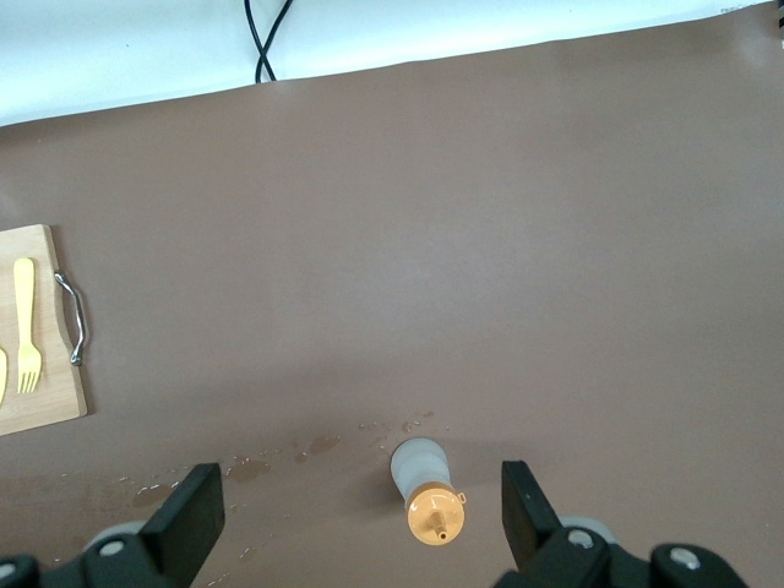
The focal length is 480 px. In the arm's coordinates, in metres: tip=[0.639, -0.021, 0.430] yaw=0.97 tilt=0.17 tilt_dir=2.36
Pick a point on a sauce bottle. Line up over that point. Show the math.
Sauce bottle: pixel (425, 486)
Where the gripper would land: (373, 362)
Gap right in the image: about 0.049 m
Gap up in the image: about -0.107 m
Image right, in the arm's axes = (cos(yaw), sin(yaw)) = (cos(0.97), sin(0.97)) = (0.565, 0.825)
Image up, in the arm's axes = (-sin(yaw), cos(yaw)) = (-0.825, 0.565)
Move = gap right * image right + gap up * image up = 0.049 * (0.565, 0.825) + (-0.107) * (-0.825, 0.565) = (0.116, -0.020) m
Target = tip + move = (0.639, -0.021) + (0.116, -0.020) = (0.755, -0.041) m
Length of the move = sqrt(0.116^2 + (-0.020)^2) = 0.118 m
Already lined up (within 0.02 m)? 0.118 >= 0.02, so no
